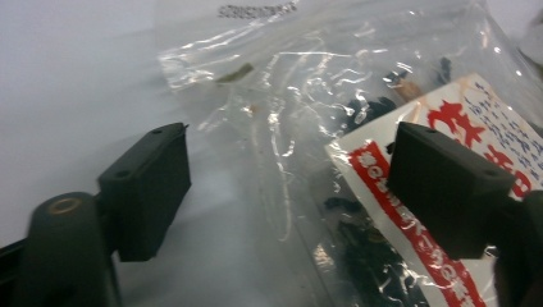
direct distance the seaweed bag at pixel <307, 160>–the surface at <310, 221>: 2.5cm
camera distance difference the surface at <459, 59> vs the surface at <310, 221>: 5.1cm
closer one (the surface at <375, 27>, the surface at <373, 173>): The surface at <373, 173>
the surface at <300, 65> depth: 12.9cm
